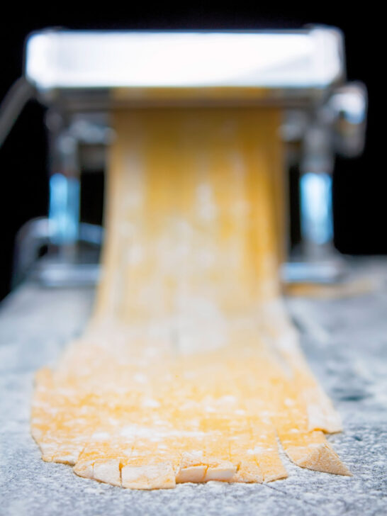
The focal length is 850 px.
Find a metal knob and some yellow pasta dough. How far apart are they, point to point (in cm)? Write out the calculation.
Metal knob: pixel (349, 118), depth ≈ 53.6 cm
Yellow pasta dough: pixel (188, 317), depth ≈ 45.6 cm
Gap across the image ≈ 15.6 cm
Depth gap = 53.6 − 45.6 = 8.0 cm
Distance = √(gap across the image² + depth gap²) = √(15.6² + 8.0²) = 17.5 cm
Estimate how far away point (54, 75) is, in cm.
49.7
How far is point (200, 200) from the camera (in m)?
0.513
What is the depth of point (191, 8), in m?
0.710
